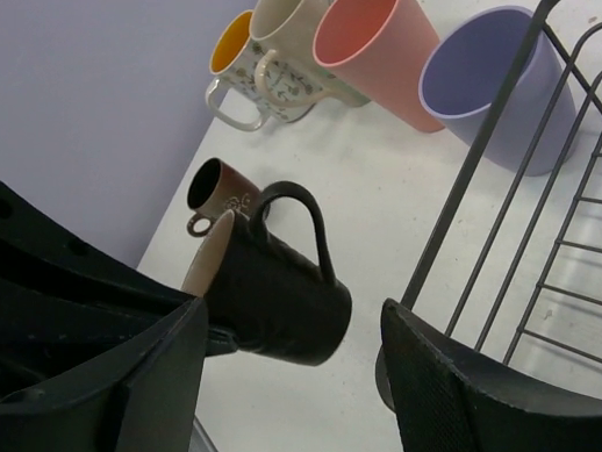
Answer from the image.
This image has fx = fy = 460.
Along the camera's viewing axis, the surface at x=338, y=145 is 51.5 centimeters out.
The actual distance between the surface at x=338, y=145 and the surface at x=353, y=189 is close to 7.1 centimeters.
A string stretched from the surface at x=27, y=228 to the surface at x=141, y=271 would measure 62.8 centimeters.
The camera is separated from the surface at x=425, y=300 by 35.9 centimeters.
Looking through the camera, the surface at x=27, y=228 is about 17.2 centimeters away.
